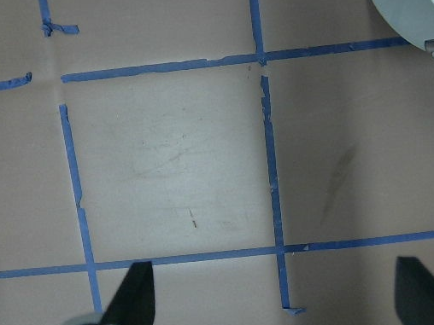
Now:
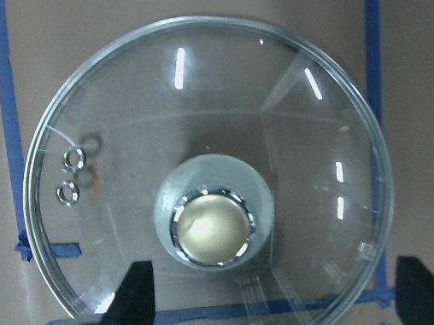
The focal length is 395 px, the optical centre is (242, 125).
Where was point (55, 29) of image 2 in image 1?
out of view
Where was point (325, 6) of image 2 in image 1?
out of view
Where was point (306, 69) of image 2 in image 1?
out of view
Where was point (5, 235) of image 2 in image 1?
[35, 22]
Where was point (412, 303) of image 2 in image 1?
on the gripper
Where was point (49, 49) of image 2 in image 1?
out of view
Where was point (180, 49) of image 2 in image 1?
out of view
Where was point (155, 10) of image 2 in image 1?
out of view
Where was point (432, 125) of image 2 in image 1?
out of view
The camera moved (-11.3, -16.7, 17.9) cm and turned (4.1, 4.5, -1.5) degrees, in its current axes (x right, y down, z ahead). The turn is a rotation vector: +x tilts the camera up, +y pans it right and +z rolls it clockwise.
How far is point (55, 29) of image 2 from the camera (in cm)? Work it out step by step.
Match in image 1: out of view, so can't triangulate
Depth by eye ≈ 25.1 cm
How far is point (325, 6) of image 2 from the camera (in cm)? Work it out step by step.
Match in image 1: out of view, so can't triangulate
Depth by eye ≈ 25.8 cm
